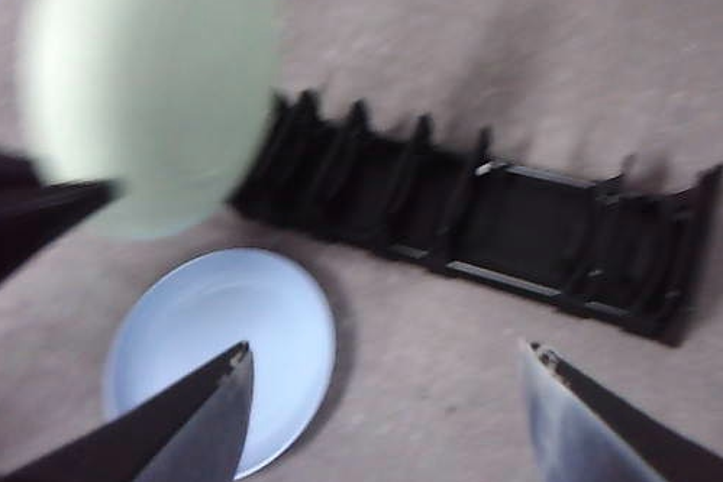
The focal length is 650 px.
<question>How far off are the gripper fingertips from the held green plate at x=147, y=55 (cm)?</question>
<answer>28.7 cm</answer>
